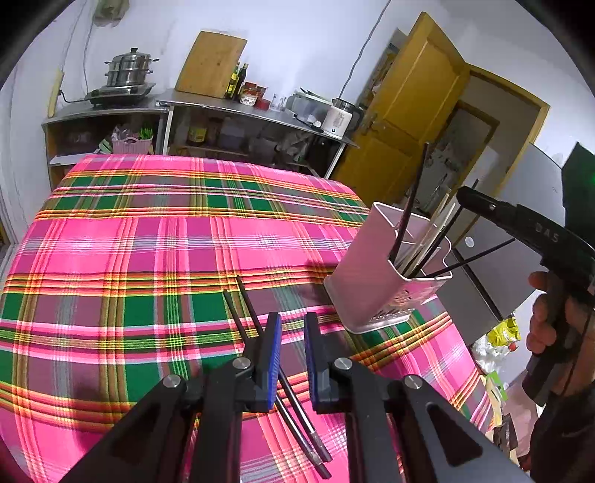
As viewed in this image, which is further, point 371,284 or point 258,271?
point 258,271

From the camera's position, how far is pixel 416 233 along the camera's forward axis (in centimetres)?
32.3

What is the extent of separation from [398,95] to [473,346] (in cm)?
165.6

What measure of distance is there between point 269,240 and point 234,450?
1.031 ft

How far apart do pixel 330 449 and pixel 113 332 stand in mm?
243

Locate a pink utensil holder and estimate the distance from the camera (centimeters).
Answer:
[364, 275], 26.4 centimeters

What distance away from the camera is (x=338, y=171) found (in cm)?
151.9

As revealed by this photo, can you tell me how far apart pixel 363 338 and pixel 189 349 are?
8.47 inches

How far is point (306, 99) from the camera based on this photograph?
1.181m

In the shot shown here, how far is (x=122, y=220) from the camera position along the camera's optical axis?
258 mm

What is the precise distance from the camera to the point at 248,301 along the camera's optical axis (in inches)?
10.13

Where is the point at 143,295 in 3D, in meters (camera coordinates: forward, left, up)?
(0.208, 0.165, -0.038)

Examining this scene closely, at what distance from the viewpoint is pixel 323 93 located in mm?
1351

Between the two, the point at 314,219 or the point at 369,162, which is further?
the point at 369,162

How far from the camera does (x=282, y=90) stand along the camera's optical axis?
125.1cm

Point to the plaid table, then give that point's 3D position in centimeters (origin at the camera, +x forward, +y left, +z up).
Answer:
[149,238], at (26.0, 19.4, 2.9)

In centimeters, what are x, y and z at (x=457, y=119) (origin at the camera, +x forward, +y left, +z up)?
(230.0, -246.8, 212.8)

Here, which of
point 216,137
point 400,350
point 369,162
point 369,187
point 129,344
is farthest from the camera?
point 369,187

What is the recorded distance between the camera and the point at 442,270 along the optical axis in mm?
237
